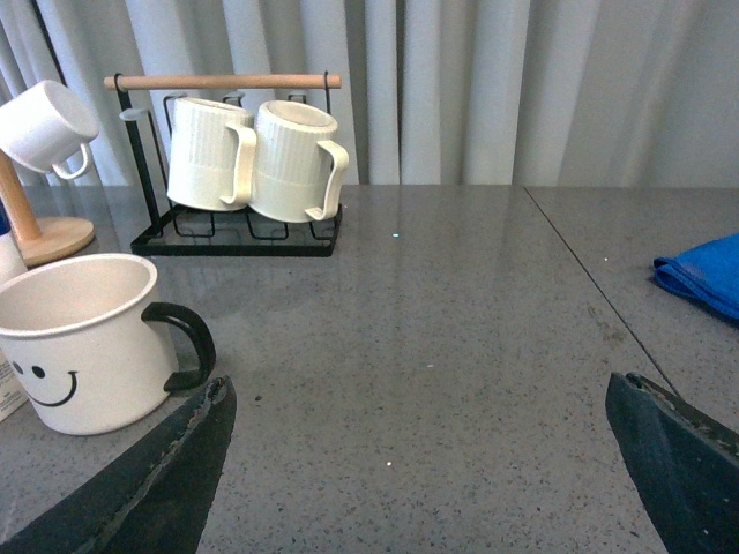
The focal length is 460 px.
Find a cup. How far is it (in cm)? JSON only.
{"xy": [81, 339], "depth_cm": 24.8}
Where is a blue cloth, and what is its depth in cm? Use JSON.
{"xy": [704, 276], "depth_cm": 40.5}
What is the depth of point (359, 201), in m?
0.66
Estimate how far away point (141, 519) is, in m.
0.07
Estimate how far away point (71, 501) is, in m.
0.06
